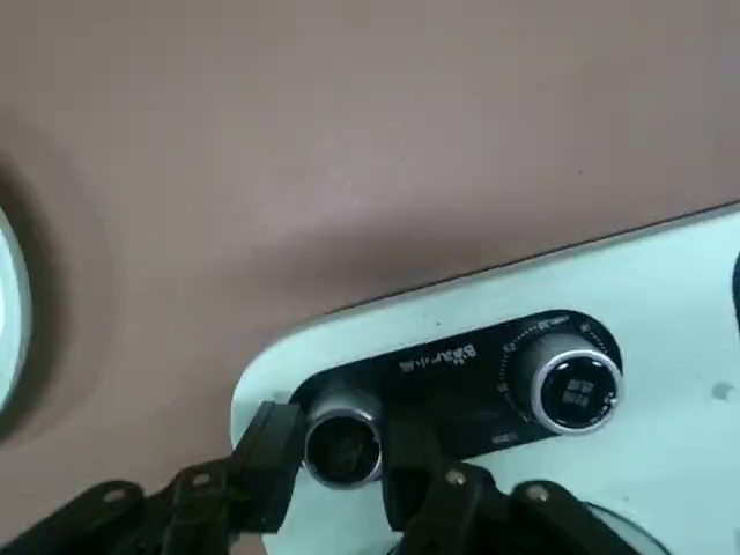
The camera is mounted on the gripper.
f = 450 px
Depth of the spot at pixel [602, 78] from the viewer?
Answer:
212 millimeters.
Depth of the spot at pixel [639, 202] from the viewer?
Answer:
220 millimeters.
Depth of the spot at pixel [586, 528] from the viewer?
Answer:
85 millimeters.
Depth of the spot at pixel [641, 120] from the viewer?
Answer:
214 millimeters.
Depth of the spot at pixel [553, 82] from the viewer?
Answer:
213 millimeters.
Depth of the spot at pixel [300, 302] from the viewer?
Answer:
229 millimeters.
